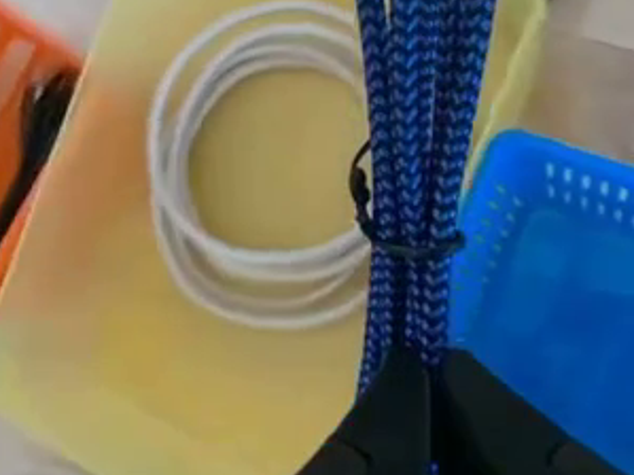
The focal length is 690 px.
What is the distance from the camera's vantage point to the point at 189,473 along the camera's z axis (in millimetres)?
350

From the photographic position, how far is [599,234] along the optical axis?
0.907ft

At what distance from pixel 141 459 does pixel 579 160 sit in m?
0.263

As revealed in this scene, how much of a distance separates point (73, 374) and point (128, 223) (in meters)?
0.084

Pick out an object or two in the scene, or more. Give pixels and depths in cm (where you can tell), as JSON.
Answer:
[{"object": "yellow bin", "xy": [96, 338], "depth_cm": 37.8}, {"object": "bundled blue braided USB cable", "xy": [423, 136]}, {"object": "blue basket", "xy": [626, 338], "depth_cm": 27.1}, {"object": "coiled white cable", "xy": [234, 170]}]

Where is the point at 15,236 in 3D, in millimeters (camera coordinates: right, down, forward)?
(-145, 0, 345)

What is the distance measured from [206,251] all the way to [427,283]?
245 millimetres

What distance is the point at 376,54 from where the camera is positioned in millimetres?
95

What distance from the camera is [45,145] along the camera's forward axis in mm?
401

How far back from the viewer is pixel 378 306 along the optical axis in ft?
0.341

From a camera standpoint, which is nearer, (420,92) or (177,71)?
(420,92)

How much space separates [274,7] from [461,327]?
17.5 centimetres

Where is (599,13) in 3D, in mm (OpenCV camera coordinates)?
(124, -98, 295)

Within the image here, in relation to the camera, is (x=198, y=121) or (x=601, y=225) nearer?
(x=601, y=225)

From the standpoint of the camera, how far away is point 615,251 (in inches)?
10.79

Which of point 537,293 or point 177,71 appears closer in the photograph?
point 537,293

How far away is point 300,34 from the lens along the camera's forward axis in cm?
33.2

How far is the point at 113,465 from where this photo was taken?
0.358 meters
